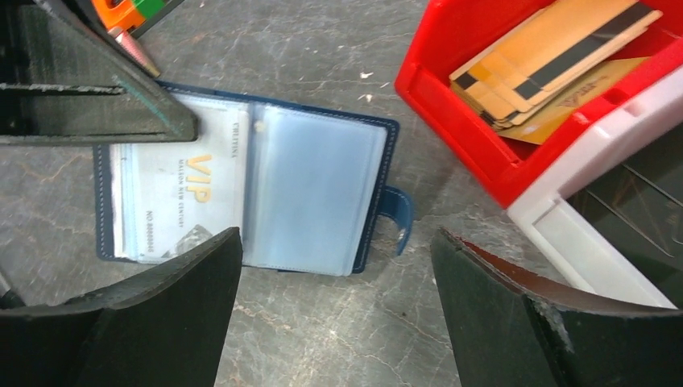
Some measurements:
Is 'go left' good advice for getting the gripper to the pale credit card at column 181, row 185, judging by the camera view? yes
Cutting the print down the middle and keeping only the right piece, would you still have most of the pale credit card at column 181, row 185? no
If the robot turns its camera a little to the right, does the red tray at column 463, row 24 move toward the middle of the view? yes
